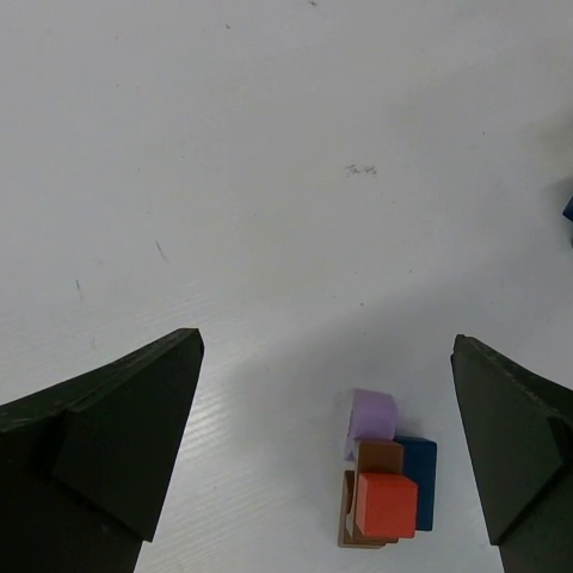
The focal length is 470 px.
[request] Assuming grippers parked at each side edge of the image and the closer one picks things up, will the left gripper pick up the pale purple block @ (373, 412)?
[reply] no
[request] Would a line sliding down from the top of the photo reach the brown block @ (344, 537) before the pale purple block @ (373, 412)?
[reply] no
